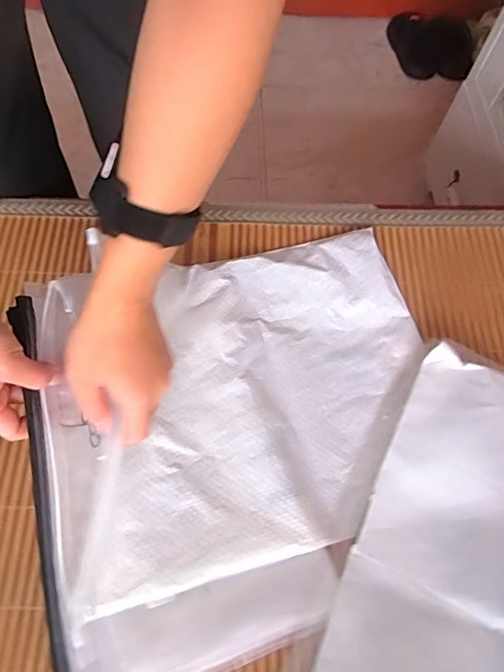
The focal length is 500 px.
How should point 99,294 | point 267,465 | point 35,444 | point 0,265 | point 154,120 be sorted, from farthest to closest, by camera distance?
1. point 0,265
2. point 267,465
3. point 35,444
4. point 99,294
5. point 154,120

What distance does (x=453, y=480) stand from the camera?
459 mm

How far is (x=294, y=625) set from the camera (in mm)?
395

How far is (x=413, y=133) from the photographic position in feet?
4.078

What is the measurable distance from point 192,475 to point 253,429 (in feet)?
0.228

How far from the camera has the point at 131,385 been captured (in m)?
0.345

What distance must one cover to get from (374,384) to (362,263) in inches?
5.37

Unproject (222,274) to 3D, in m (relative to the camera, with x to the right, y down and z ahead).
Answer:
(-0.032, -0.066, 0.528)

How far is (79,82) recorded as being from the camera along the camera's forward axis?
1.652 ft

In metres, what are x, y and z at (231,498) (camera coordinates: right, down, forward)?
(-0.017, 0.138, 0.429)

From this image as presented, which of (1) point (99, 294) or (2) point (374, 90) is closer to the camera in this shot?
(1) point (99, 294)

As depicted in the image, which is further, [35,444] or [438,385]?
[438,385]

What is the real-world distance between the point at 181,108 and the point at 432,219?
418mm

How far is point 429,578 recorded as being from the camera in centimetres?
42.5

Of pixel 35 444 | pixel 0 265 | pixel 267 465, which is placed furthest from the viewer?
pixel 0 265

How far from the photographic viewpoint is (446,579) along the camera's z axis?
1.403 feet

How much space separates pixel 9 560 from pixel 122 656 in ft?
0.419

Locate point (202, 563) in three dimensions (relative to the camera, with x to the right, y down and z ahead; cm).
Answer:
(-3.9, 18.0, 39.7)

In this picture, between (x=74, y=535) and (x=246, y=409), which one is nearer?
(x=74, y=535)

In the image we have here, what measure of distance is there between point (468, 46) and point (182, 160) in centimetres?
133.4

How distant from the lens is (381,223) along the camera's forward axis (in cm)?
58.7

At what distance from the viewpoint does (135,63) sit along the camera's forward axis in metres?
0.270

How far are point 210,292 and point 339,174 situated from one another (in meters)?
0.772
